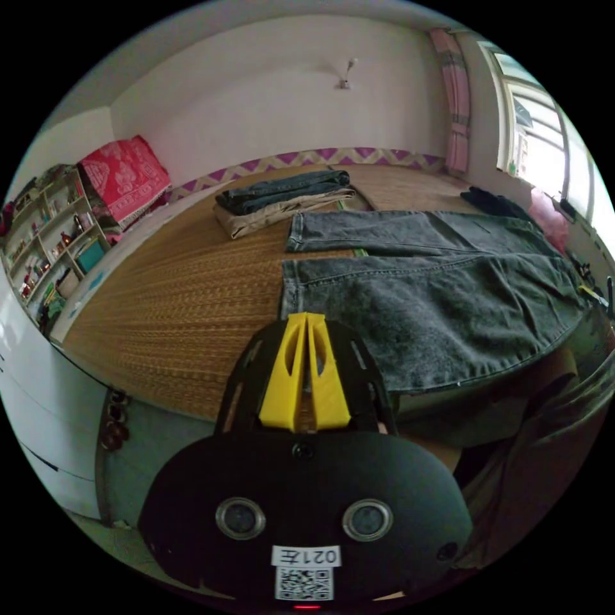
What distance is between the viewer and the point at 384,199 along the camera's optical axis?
583mm

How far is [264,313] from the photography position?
10.04 inches

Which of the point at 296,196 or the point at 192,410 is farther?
the point at 296,196

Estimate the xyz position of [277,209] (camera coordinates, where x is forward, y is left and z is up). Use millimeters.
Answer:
(448, 92, 288)

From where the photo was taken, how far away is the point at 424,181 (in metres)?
0.938

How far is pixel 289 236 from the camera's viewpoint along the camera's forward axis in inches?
15.16

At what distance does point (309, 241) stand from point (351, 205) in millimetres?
324

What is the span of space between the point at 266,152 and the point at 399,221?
1.959 m

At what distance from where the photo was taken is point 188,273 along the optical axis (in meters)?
0.368

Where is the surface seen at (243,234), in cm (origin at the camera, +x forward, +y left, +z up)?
(43.3, 17.7, 20.8)

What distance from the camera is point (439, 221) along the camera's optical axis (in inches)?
17.18

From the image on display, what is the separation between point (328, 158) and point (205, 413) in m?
2.302

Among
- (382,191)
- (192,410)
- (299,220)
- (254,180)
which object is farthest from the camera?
(254,180)

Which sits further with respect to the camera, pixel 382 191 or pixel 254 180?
pixel 254 180

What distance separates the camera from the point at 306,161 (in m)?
1.579

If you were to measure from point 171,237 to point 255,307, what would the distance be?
0.698 meters

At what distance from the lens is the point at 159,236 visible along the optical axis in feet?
2.274

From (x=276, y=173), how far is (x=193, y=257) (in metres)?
1.476

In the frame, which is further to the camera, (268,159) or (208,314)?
(268,159)

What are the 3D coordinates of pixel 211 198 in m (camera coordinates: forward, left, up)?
(1.026, 0.700, 0.814)

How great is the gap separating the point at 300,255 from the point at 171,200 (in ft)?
8.669

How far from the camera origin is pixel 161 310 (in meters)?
0.295

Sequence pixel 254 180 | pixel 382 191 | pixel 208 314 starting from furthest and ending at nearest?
1. pixel 254 180
2. pixel 382 191
3. pixel 208 314
